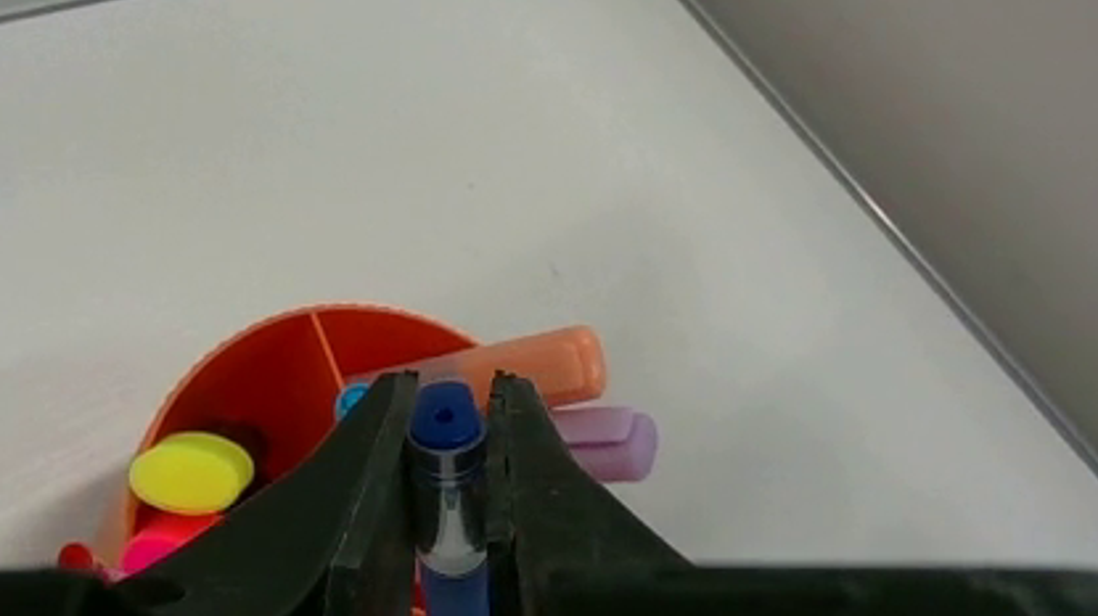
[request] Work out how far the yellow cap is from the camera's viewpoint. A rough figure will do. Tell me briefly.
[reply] Roughly 26 centimeters.
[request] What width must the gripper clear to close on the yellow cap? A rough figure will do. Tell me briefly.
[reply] Around 2 centimeters across.
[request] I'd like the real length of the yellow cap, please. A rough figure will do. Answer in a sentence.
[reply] My estimate is 3 centimeters.
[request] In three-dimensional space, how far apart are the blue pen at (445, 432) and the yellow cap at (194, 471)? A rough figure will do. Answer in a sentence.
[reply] It's about 15 centimeters.
